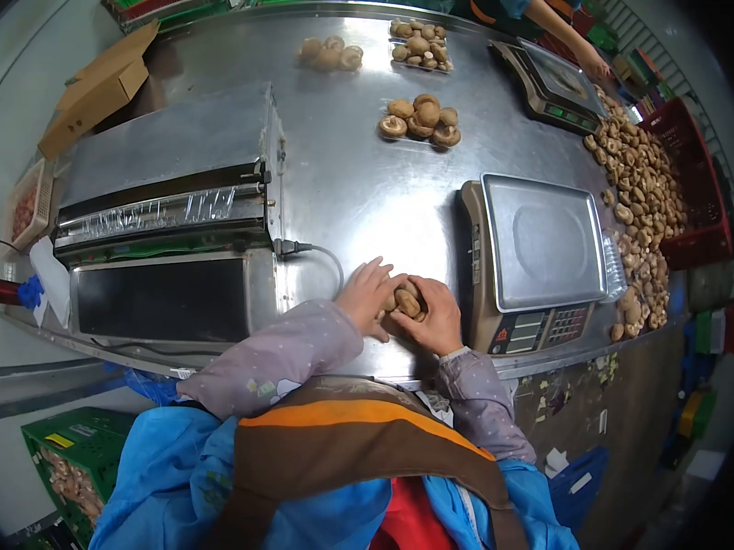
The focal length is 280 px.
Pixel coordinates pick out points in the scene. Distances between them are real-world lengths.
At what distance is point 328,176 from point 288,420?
456mm

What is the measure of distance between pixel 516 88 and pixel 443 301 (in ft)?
2.374

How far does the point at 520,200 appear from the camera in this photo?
1.513 ft

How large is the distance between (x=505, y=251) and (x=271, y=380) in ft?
1.339

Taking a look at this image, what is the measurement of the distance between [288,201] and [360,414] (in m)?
0.428

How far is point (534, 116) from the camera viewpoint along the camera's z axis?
63.0 centimetres

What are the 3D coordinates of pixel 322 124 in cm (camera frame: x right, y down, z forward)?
(-9.1, -32.6, 54.4)

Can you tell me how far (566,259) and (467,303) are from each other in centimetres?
23.1

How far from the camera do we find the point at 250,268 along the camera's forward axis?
39.9cm

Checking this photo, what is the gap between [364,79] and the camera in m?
0.570

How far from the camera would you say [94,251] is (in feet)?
1.086

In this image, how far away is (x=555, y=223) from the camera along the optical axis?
0.466 meters

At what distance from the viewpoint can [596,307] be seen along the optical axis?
1.872ft

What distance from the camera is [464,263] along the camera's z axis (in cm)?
52.9

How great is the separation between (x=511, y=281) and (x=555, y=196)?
0.226 metres

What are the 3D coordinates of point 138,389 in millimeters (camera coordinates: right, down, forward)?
(-936, 492, 817)

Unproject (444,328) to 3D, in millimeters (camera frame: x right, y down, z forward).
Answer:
(119, 82, 417)

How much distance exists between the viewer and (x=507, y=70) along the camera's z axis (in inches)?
24.96
